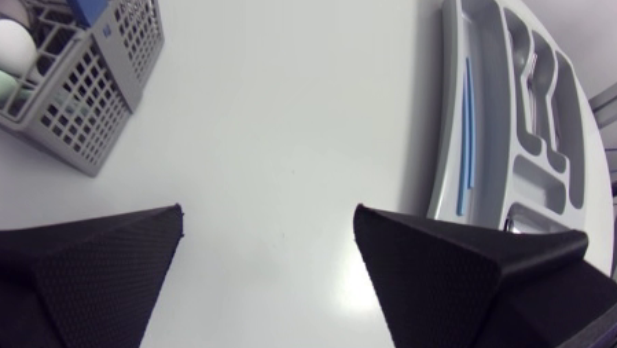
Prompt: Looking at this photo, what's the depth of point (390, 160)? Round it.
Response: about 11 inches

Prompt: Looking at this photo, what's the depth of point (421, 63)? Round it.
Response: about 13 inches

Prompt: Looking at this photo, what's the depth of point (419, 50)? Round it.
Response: about 13 inches

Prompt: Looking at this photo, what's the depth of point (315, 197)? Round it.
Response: about 10 inches

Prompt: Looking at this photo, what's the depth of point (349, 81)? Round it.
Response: about 12 inches

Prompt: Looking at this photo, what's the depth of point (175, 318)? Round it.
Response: about 8 inches

